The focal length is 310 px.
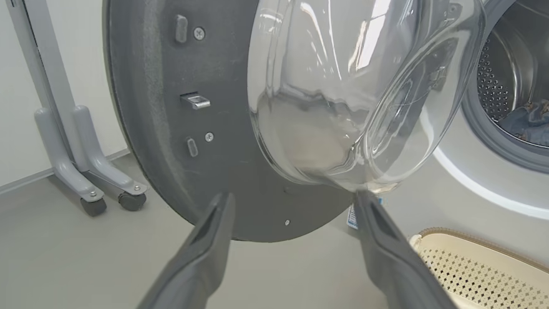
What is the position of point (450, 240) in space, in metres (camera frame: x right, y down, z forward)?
(0.317, 0.154, 0.522)

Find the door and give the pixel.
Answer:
(189, 82)

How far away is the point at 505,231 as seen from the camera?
483 millimetres

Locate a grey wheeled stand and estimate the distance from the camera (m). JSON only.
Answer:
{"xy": [82, 163], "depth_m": 0.803}

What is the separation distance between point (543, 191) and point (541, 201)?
17 millimetres

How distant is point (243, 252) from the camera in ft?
1.93

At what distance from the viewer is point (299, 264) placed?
57.9 centimetres

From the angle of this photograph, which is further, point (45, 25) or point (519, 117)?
point (45, 25)

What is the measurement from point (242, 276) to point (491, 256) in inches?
17.22

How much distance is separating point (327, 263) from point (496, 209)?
1.021ft

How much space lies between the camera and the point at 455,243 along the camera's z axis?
1.704ft

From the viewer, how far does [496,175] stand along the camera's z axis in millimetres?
472

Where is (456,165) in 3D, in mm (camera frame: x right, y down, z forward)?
(308, 19, 498)

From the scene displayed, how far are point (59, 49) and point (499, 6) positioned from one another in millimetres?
851

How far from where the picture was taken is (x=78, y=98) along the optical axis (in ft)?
2.51

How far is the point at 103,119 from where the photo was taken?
82.4cm

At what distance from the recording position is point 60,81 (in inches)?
28.73

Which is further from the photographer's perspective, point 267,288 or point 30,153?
point 30,153
